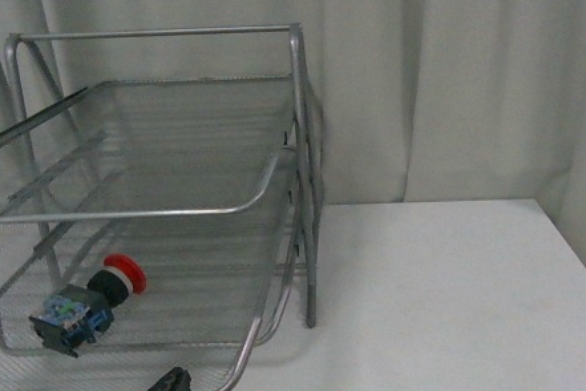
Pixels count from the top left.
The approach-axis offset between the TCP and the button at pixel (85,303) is 22.5 cm.
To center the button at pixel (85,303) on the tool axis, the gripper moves 19.0 cm left and 14.8 cm down.
